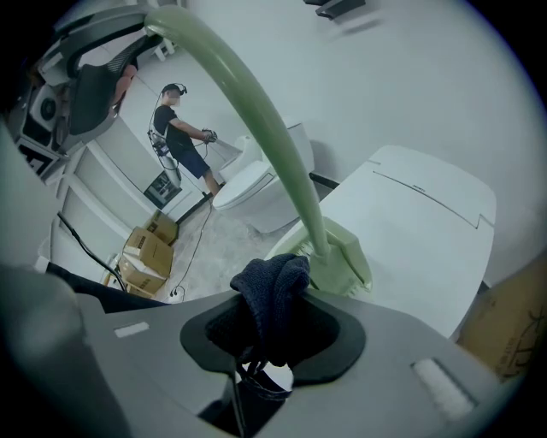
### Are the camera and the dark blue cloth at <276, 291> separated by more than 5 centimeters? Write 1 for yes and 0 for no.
1

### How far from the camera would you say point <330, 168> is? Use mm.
883 millimeters

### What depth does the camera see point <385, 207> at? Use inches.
9.2 inches

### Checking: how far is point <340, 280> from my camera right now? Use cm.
14.1 centimeters

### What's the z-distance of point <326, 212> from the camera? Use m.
0.311 meters

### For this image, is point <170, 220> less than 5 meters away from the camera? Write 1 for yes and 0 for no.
1

